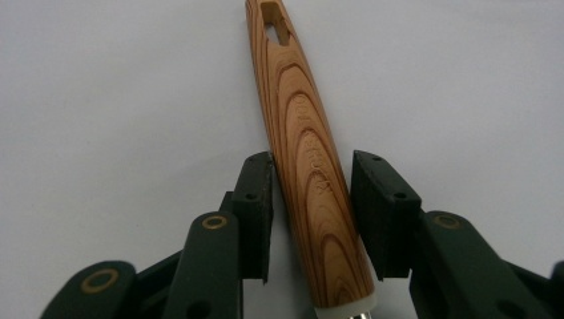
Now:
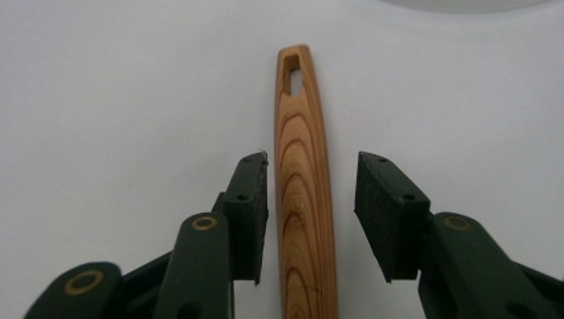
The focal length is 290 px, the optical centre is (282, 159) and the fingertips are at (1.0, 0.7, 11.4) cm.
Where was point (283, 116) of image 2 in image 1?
[276, 69]
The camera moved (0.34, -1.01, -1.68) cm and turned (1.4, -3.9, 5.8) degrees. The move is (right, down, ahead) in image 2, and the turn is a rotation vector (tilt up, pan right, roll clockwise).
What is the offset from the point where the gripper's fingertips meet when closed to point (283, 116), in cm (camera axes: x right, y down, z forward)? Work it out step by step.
Same point in image 1: (276, 69)
Lens distortion: small
With the camera's turn undone = (276, 69) rotated by (-1.4, 3.9, -5.8) degrees = (287, 77)
Disparity in y = 77 - 116 = -39 px
Pixels from centre = 77 - 159 = -82 px
Depth = (focal length × move down - pixels from centre × move ahead) / disparity = (290 × (-1.01) - (-82) × (-1.68)) / (-39) = (-292.9 - 137.76) / (-39) = -430.66 / (-39) = 11.0 cm
Right of the camera = (x - centre x) × depth / focal length = (283 - 282) × 11.0 / 290 = 0.0 cm
Down from the camera = (y - centre y) × depth / focal length = (116 - 159) × 11.0 / 290 = -1.6 cm
From the fingertips = (right, down, depth) - fingertips = (0.0, -1.6, 11.0) - (1.0, 0.7, 11.4) = (-1.0, -2.3, -0.4) cm
Between the fingers? no
